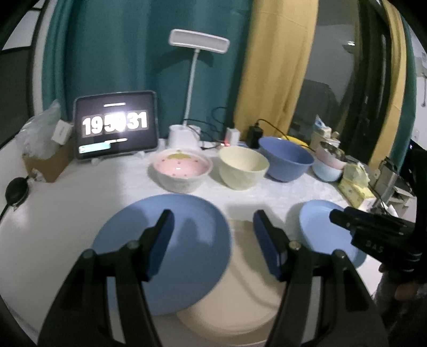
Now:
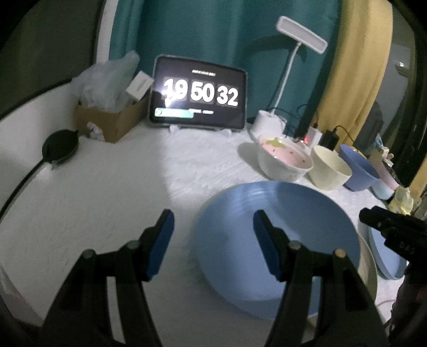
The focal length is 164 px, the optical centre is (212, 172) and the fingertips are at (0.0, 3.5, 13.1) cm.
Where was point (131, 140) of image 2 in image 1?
[65, 177]
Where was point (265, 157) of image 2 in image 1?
[156, 174]
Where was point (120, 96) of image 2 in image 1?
[49, 143]
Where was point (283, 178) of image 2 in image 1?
[179, 190]
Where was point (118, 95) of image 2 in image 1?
[47, 143]
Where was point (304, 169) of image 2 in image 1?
[194, 177]
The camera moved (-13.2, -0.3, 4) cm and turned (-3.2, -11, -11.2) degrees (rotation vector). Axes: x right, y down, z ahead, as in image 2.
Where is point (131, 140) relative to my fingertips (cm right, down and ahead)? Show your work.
Same point in image 1: (65, 177)
Lens distortion: too large to triangulate
Depth by eye ≈ 29.9 cm
Right of the camera ≈ -16.3 cm
Down from the camera ≈ -6.5 cm
Offset = (right, down, depth) - fingertips = (-16.3, -6.5, 29.9) - (0.0, 3.5, 13.1) = (-16.3, -10.0, 16.8) cm
Between the fingers? no
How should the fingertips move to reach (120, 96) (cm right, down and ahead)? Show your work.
Same point in image 1: (49, 143)
Lens distortion: too large to triangulate
Depth by eye ≈ 24.5 cm
Right of the camera ≈ -17.0 cm
Down from the camera ≈ -14.1 cm
Offset = (right, down, depth) - fingertips = (-17.0, -14.1, 24.5) - (0.0, 3.5, 13.1) = (-17.0, -17.6, 11.4) cm
Between the fingers? no
